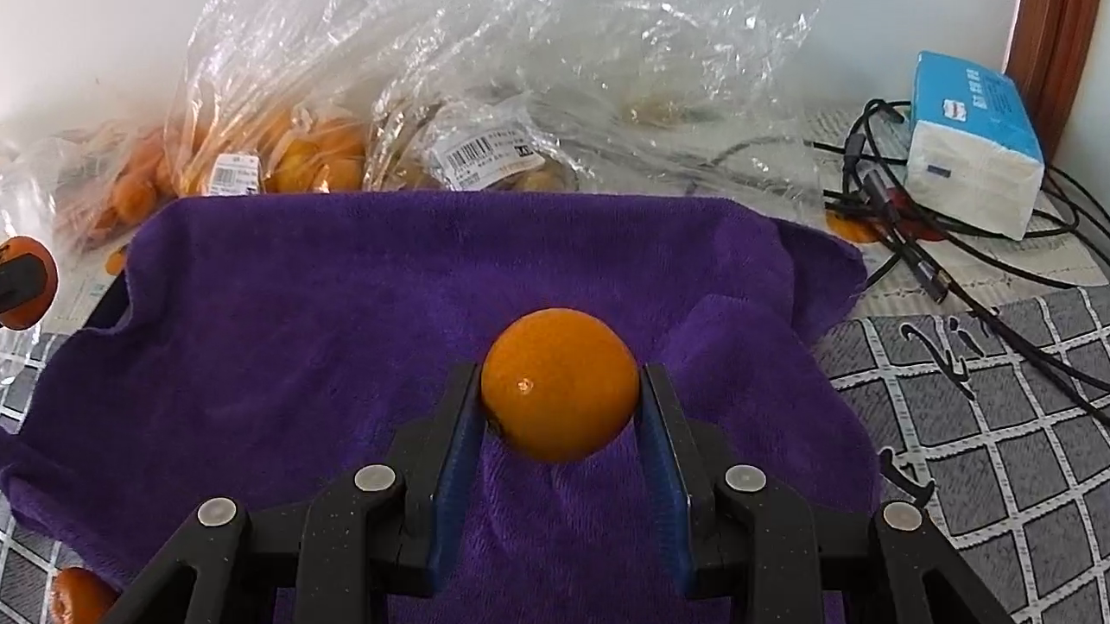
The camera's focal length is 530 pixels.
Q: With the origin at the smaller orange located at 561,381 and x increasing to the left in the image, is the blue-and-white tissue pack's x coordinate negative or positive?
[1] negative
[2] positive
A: [1]
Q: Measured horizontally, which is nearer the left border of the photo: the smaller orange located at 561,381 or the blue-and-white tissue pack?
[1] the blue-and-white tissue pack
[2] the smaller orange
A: [2]
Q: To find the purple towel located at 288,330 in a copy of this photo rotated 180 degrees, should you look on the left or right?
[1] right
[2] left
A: [1]
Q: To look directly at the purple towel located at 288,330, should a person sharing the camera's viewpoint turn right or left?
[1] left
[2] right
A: [1]
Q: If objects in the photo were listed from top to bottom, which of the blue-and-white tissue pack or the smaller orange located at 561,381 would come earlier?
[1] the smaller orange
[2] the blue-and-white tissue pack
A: [2]
